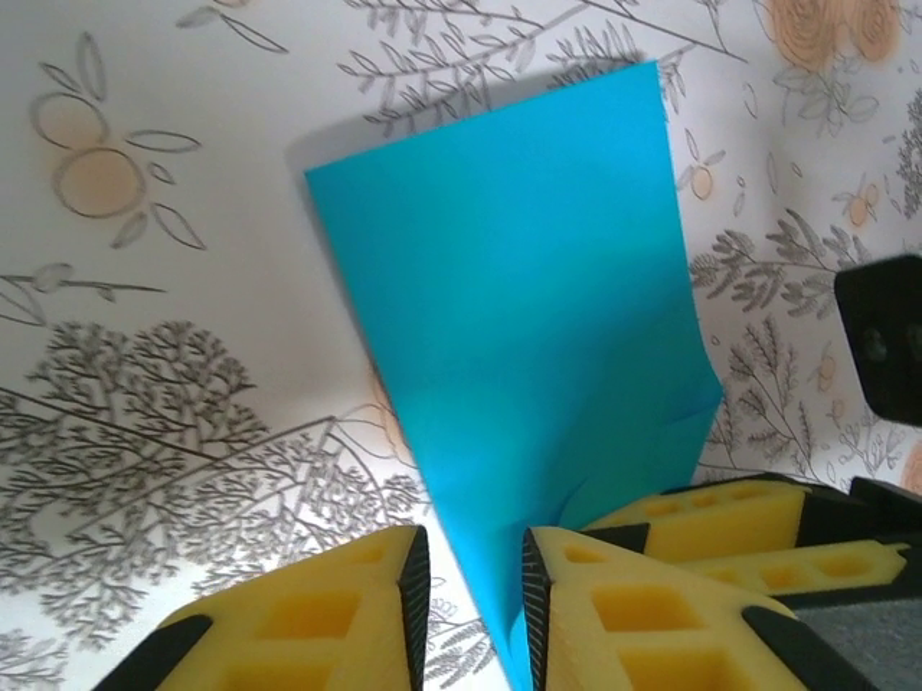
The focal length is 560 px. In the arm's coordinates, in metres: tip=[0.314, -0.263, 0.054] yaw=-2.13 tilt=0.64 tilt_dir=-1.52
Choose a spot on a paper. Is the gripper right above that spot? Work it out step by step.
Paper: at (533, 318)
Going straight down, the gripper lands at: (387, 485)
Gap right in the image ≈ 0.040 m
Gap up in the image ≈ 0.037 m
Image right, in the arm's axes = (cos(yaw), sin(yaw)) = (cos(-2.13), sin(-2.13)) = (-0.531, -0.848)
Image up, in the arm's axes = (-sin(yaw), cos(yaw)) = (0.848, -0.531)
Move = gap right × image right + gap up × image up = 0.040 × (-0.531, -0.848) + 0.037 × (0.848, -0.531) = (0.010, -0.054) m
Goal = tip + move = (0.314, -0.263) + (0.010, -0.054) = (0.324, -0.317) m
Length of the move = √(0.010² + (-0.054)²) = 0.055 m
Lined up (within 0.02 m)? 0.055 ≥ 0.02, so no
